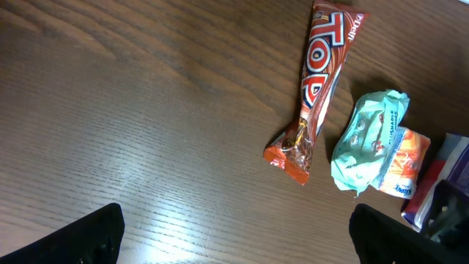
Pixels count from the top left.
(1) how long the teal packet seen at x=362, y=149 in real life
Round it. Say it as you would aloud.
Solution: Four inches.
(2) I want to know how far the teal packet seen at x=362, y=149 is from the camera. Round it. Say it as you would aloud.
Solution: Ten inches.
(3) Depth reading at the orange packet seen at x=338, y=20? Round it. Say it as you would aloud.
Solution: Eight inches.
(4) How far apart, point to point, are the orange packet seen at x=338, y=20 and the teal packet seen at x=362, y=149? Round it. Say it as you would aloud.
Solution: Five inches.
